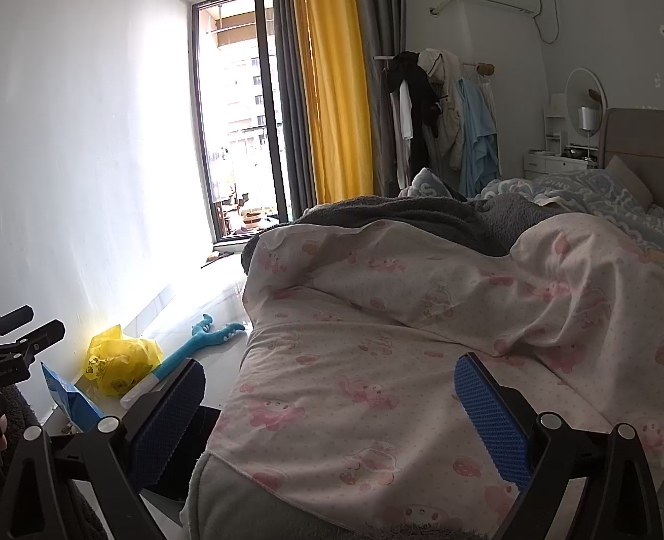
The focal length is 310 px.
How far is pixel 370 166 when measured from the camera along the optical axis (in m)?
2.160

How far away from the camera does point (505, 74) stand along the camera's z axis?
6.286 ft

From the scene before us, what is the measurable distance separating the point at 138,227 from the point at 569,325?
5.894 ft

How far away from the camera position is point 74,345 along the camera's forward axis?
88.5cm

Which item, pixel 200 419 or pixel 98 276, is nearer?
pixel 200 419

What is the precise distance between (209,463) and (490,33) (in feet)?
10.019

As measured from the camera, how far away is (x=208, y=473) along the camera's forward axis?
0.850 ft

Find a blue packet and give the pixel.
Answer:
(69, 400)

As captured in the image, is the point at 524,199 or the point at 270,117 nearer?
the point at 524,199

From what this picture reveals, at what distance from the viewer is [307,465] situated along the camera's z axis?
25.0 cm

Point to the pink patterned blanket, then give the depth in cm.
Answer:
(380, 357), 40.6 cm

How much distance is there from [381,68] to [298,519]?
92.66 inches

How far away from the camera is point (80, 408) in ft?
1.820

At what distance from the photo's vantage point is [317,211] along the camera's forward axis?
62.2 centimetres

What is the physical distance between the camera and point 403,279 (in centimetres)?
48.7

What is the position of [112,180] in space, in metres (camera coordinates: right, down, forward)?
(-1.075, -0.436, 1.202)

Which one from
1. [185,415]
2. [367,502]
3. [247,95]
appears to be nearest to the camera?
[185,415]

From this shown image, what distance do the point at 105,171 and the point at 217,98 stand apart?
5.685 ft

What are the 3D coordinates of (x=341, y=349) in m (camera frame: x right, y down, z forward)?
(0.013, 0.111, 0.429)
